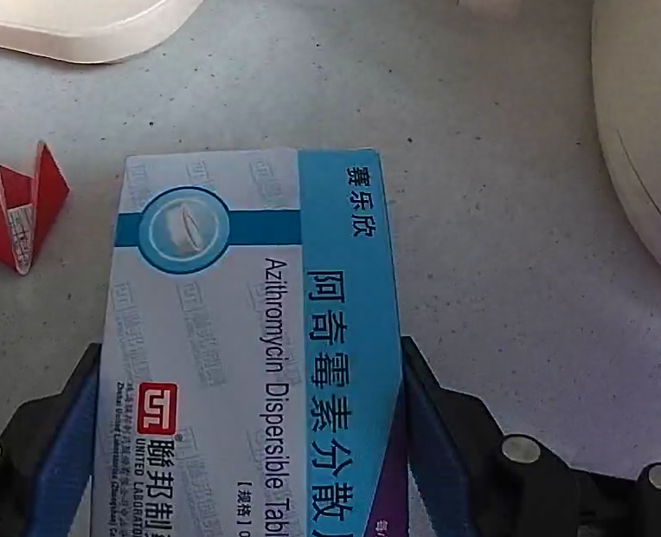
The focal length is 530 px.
- How far does point (253, 521) lie from the point of view of this shot (centimetres)?
= 9.2
- What's the camera depth reading for point (170, 485) (centimetres)?
= 9.4
- For this image, determine the depth of point (407, 461). (Unit: centimetres)
= 9.9
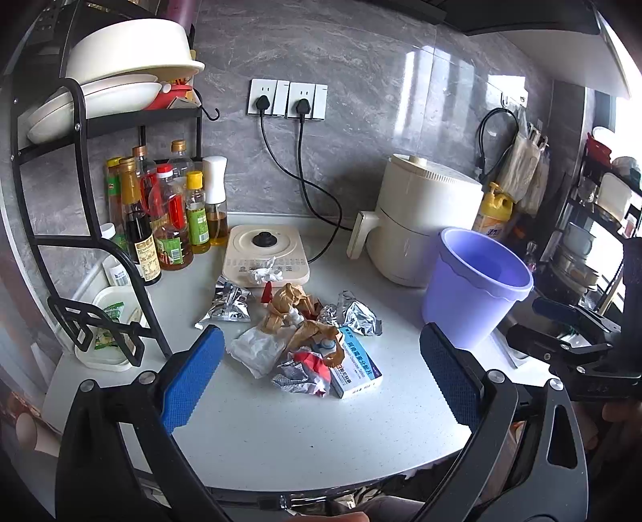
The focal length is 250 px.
- How far does point (190, 330) lie from the point of view of this shot (centimetres)?
= 34.1
- What's the camera depth reading for point (475, 302) (centimetres)?
= 30.9
- For this image, determine the depth of point (400, 140). (Unit: centimetres)
= 55.3
